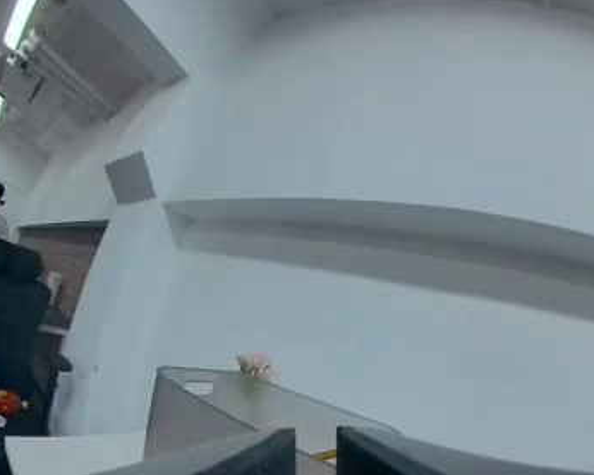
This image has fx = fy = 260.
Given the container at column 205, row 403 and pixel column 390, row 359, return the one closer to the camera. The container at column 205, row 403
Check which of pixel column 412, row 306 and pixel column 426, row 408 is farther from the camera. Pixel column 412, row 306
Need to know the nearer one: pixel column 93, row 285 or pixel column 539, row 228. Pixel column 539, row 228
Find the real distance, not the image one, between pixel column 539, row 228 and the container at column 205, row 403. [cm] 73.5 cm
